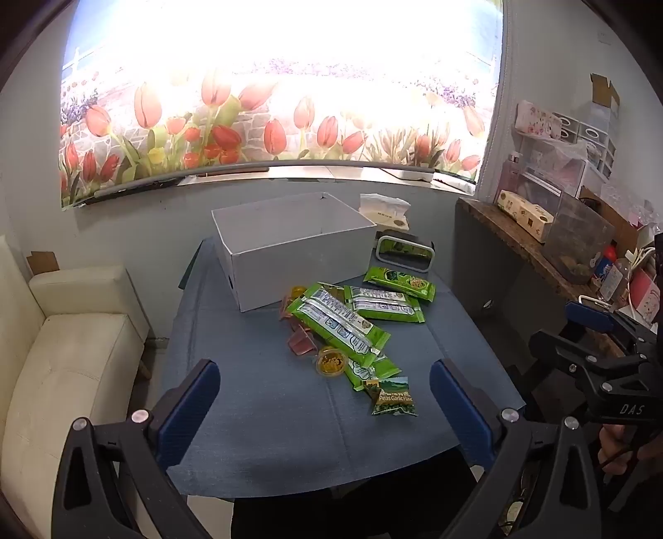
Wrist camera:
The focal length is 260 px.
Question: In this picture, how far from the camera is the open white box at pixel 290,253?
Answer: around 420 mm

Question: Compute the norm of the vector from the small clock at pixel 404,251 to the tissue pack at pixel 385,212.
Answer: around 121 mm

Question: How much distance separates the camera from the tissue pack at pixel 385,212?
Answer: around 620 mm

Question: Need to know the nearer one: the blue cloth at pixel 265,406 or the small clock at pixel 404,251.
Answer: the blue cloth

Question: Tell me the distance between the blue cloth at pixel 265,406 and the yellow jelly cup at pixel 330,362.
Answer: around 111 mm

Question: Please report the distance between the lens and the point at 235,479.
Answer: around 224 mm

Question: what is distance of the point at 523,175 to the camera
Answer: around 715 mm

Question: Going by depth from the camera, is the point at 114,302 the nearer one relative to the yellow jelly cup at pixel 330,362?
Answer: no

